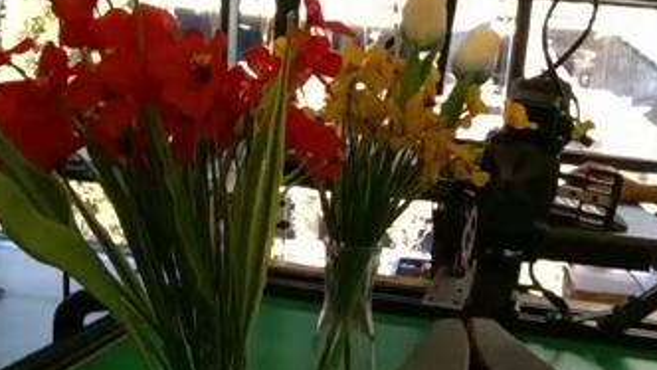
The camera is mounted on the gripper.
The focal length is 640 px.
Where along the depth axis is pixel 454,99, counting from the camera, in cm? 47.1 centimetres.
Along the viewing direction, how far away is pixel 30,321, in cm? 310.1 centimetres.
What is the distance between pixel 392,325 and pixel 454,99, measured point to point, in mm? 362 millimetres.
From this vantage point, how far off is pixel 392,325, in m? 0.750 metres.
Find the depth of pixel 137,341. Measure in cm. 28.1 centimetres.
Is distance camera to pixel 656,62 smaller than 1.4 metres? No.
